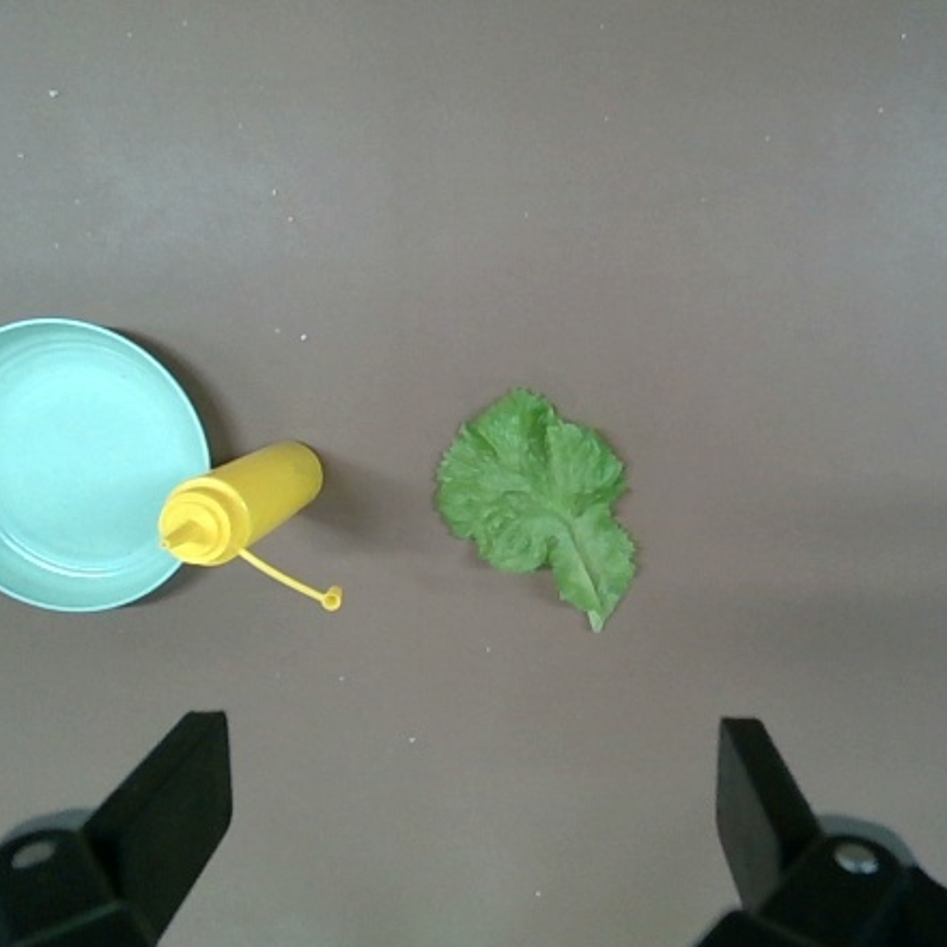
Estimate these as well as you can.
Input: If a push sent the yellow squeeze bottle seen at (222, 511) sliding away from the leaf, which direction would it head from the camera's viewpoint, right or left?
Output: Left
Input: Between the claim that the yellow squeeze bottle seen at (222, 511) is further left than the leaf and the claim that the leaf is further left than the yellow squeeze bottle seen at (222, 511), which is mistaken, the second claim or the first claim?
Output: The second claim
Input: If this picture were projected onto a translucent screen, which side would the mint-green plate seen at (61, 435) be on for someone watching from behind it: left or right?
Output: Right
